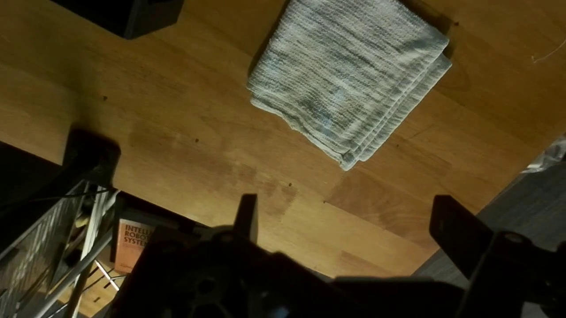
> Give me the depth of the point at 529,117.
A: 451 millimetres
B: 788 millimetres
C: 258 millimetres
A
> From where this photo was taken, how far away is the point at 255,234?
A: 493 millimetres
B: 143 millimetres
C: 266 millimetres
B
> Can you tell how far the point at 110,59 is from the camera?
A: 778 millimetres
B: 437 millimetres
B
